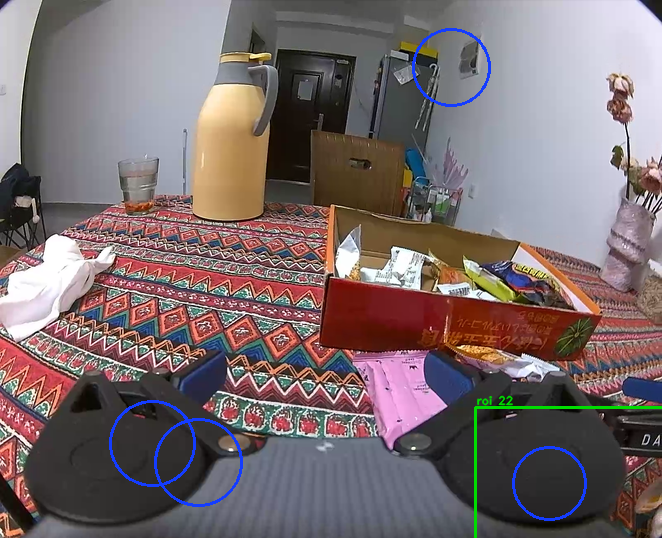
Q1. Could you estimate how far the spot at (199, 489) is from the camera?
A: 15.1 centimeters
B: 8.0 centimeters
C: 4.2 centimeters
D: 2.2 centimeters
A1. C

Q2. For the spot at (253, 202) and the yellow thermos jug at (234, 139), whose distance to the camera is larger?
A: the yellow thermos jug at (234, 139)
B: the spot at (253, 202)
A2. B

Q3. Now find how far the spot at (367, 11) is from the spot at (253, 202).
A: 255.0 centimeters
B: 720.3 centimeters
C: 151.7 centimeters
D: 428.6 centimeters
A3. D

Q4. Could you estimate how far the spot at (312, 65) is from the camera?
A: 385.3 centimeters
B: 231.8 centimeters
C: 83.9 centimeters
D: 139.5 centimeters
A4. A

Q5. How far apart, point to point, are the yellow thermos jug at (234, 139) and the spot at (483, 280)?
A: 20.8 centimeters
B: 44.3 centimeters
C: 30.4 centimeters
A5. B

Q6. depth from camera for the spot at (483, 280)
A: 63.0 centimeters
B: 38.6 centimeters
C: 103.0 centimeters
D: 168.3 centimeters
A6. B

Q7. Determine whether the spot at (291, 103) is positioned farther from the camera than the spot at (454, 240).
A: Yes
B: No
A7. A

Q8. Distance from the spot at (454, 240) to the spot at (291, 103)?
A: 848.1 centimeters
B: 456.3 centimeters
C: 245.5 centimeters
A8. B

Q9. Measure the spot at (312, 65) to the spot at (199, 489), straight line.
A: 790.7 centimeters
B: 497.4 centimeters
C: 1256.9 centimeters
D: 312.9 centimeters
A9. B

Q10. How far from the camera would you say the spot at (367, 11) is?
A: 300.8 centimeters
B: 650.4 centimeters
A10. A

